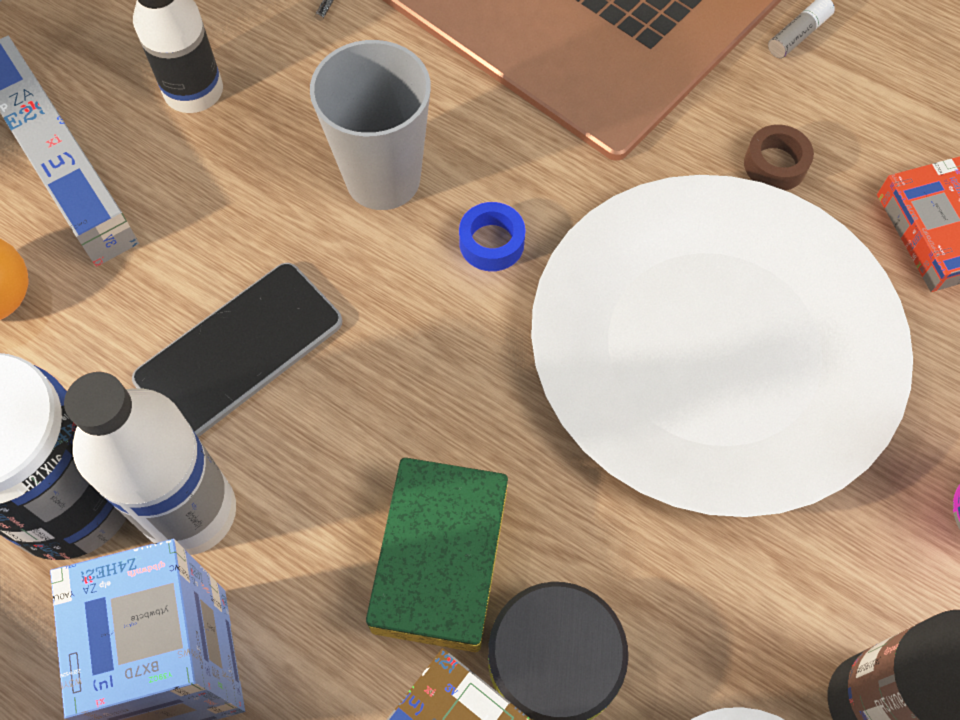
Between pixel column 868, row 569 and the box located at column 144, row 638, the nearer to the camera turns out to be the box located at column 144, row 638.
Relative to the camera, pixel column 73, row 686 sits at a depth of 53.3 cm.
The camera is separated from the battery located at column 800, row 27 by 85.9 cm.
Looking at pixel column 748, row 147 and pixel column 126, row 643, the one further back is pixel column 748, row 147.
